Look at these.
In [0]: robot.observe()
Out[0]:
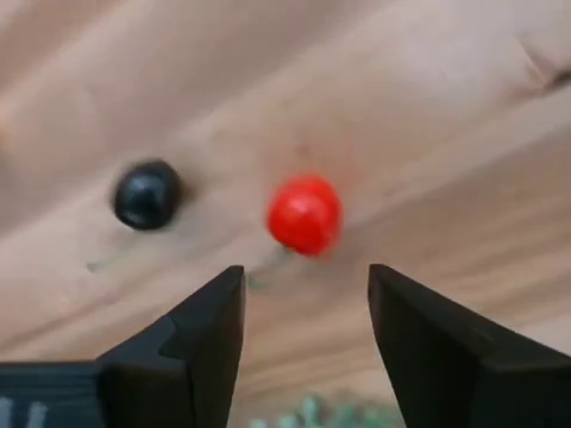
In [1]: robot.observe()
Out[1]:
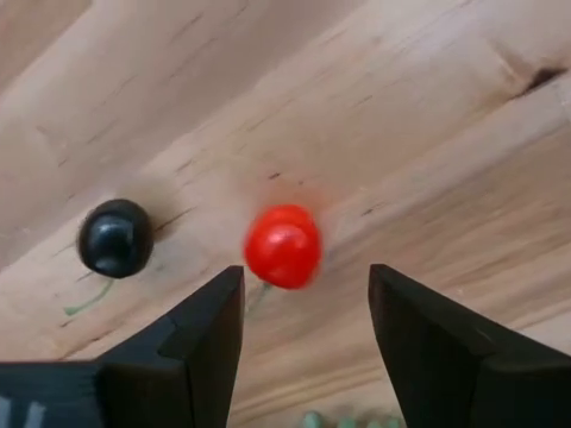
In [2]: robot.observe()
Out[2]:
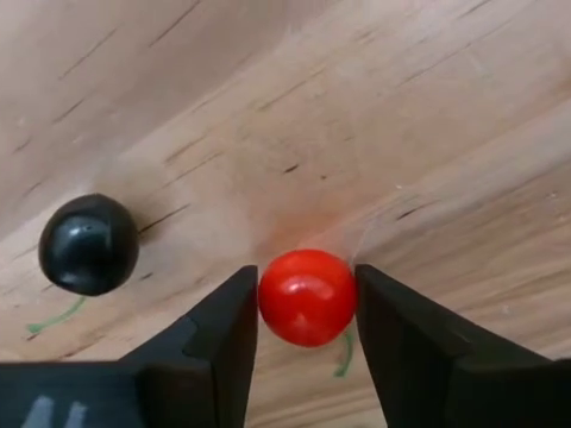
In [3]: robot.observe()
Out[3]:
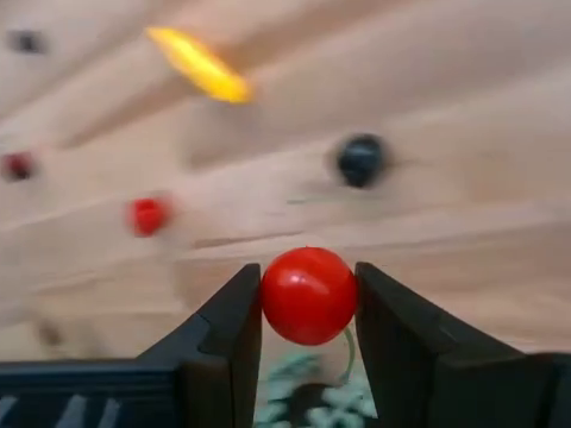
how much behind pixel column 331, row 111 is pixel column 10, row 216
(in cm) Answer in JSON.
{"estimate_cm": 16.0}
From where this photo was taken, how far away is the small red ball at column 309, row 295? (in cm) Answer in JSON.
{"estimate_cm": 9.1}
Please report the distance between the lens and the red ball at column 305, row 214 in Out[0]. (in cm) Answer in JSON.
{"estimate_cm": 12.0}
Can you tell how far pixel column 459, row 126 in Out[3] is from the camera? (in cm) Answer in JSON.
{"estimate_cm": 16.5}
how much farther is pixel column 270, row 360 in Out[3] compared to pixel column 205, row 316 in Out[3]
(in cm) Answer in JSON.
{"estimate_cm": 17.8}
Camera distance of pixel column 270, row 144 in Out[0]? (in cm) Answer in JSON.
{"estimate_cm": 13.1}
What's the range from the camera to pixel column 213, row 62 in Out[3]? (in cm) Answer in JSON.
{"estimate_cm": 19.9}
